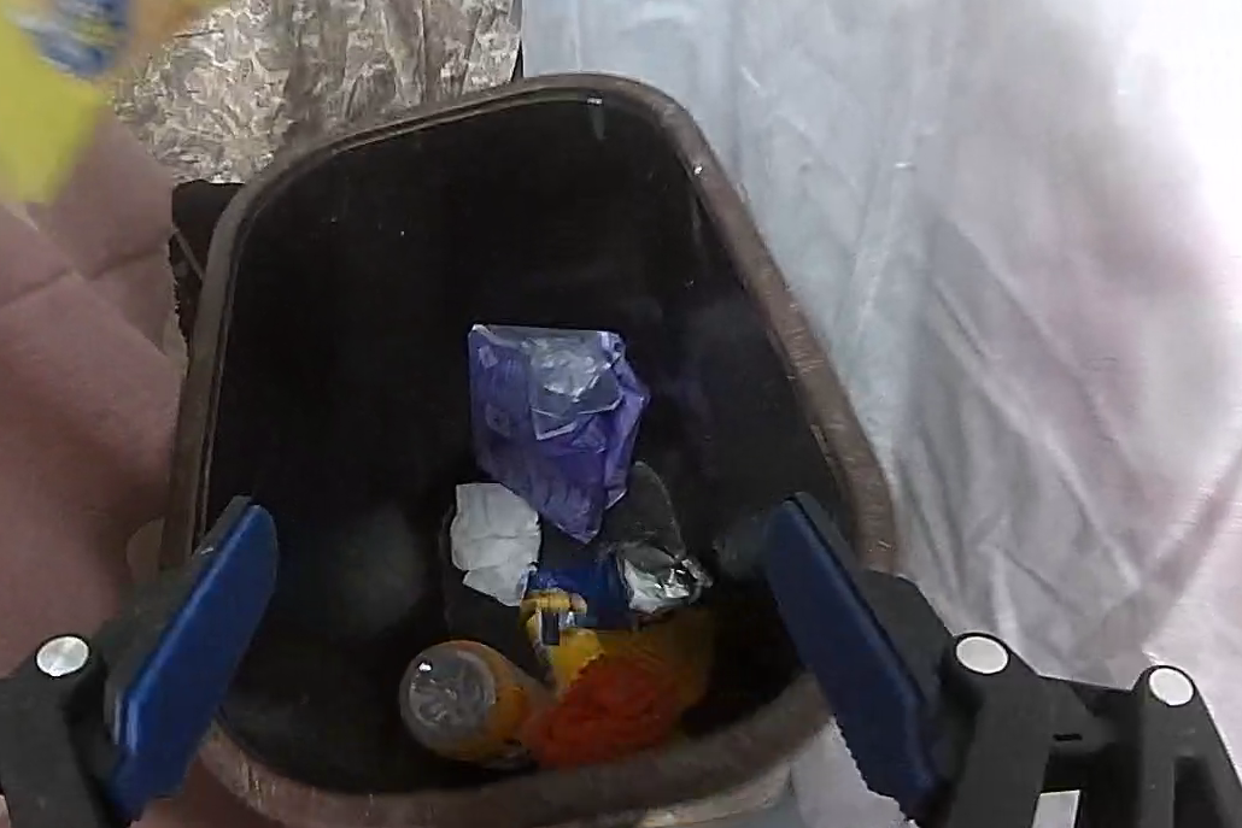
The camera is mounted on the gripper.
### To land on the purple bag seen at (556, 394), should the dark bin seen at (556, 199) move up or down on screen?
Down

### Is the gripper opening of 40 millimeters too narrow to fit around the purple bag seen at (556, 394)?
Yes

